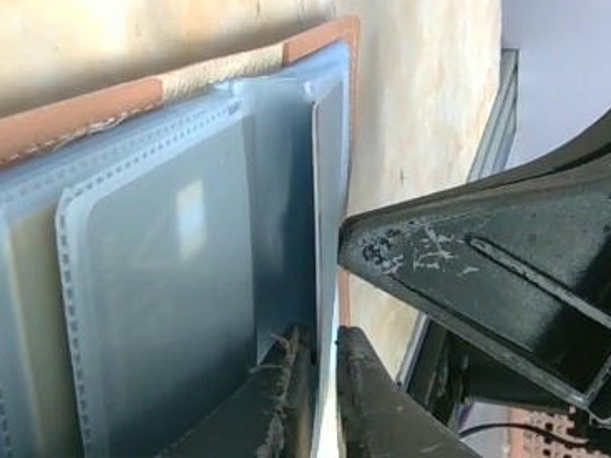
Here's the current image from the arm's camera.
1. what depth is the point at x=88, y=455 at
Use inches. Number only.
3.9
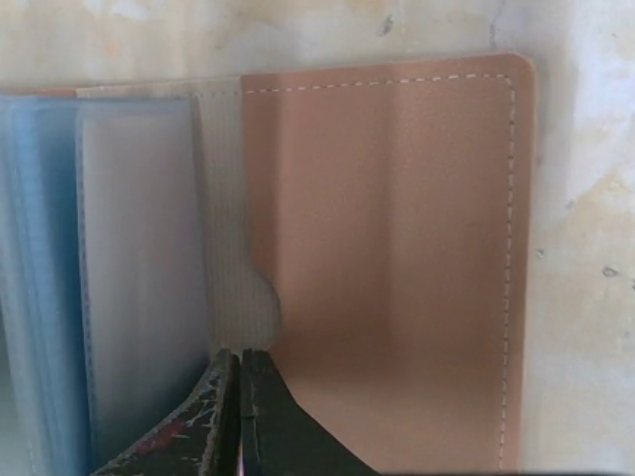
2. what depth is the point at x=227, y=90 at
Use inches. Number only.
5.6
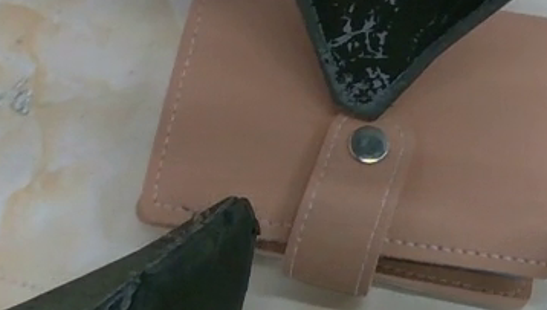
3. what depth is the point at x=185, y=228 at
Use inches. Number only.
5.1
